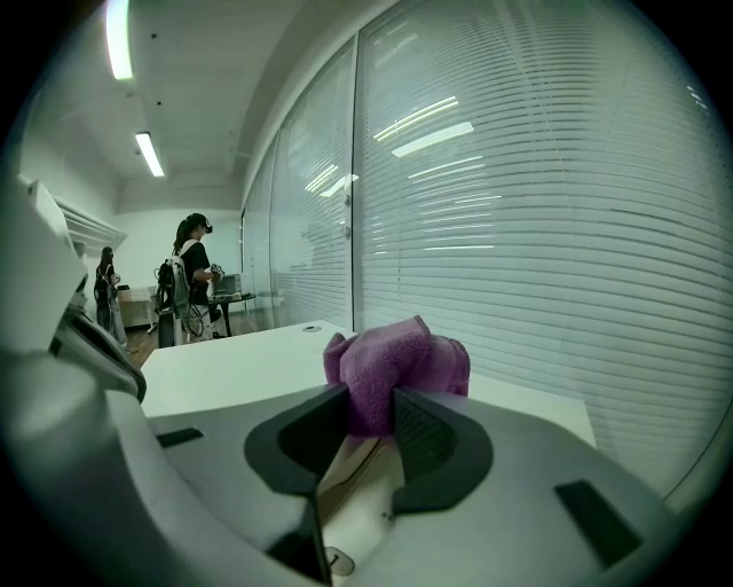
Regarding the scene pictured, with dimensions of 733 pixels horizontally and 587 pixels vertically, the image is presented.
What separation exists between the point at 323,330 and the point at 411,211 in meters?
0.457

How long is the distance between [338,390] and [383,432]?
0.040 meters

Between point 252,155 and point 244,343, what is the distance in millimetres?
3685

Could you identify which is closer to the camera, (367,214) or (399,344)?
(399,344)

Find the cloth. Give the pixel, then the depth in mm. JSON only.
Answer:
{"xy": [394, 365], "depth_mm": 96}

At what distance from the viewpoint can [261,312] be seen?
6.200 feet

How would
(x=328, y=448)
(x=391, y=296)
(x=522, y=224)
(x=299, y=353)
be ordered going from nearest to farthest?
1. (x=328, y=448)
2. (x=522, y=224)
3. (x=299, y=353)
4. (x=391, y=296)

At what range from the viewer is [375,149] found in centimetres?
44.8

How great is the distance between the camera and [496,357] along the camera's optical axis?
0.290 meters

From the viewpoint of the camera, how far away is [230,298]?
160.4 centimetres

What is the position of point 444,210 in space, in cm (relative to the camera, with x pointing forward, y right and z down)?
(33.8, 17.0, -18.8)

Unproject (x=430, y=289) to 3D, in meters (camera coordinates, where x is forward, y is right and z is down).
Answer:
(0.390, 0.146, -0.016)

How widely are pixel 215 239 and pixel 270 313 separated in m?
3.410

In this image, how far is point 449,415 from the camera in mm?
61

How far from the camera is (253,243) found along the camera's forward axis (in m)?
1.978

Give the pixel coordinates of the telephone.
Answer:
(356, 503)

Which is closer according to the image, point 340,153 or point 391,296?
point 391,296

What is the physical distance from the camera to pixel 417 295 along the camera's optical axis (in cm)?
41.8

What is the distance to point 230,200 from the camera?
3.218 m
